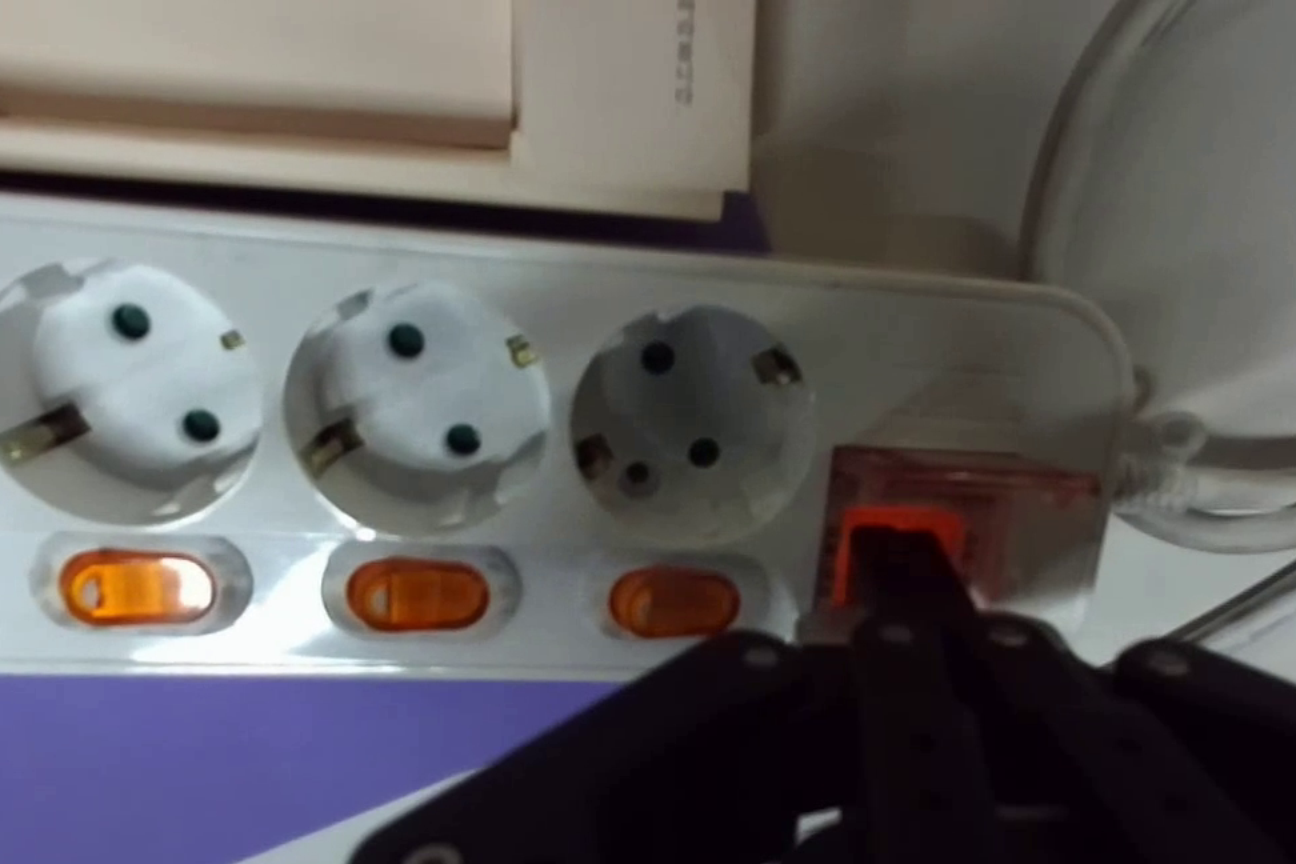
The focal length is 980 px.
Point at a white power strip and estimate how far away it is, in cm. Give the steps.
Position in the image: (827, 358)
Opposite edges: (491, 675), (498, 240)
Apparent size = √((498 - 491)² + (675 - 240)²) = 435 px
Actual size ≈ 7.2 cm
Depth = focal length × actual size / apparent size = 980 × 7.2 / 435 = 16.2 cm
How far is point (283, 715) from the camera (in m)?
0.201
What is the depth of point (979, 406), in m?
0.161
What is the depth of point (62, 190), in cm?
14.5
